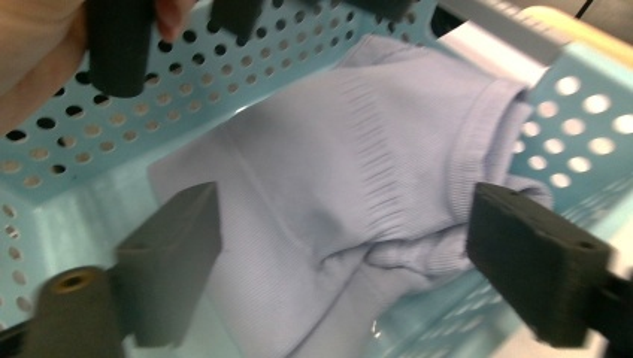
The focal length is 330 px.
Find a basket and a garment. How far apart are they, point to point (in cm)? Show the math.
Basket: pixel (78, 154), depth: about 19.3 cm
Garment: pixel (345, 164), depth: about 15.2 cm
Offset in the image plane: about 15.6 cm
Depth offset = 19.3 - 15.2 = 4.1 cm
Total distance = sqrt(offset in the image plane^2 + depth offset^2) = sqrt(15.6^2 + 4.1^2) = 16.1 cm
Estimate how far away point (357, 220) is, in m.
0.144
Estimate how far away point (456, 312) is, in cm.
14.8
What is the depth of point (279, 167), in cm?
16.7
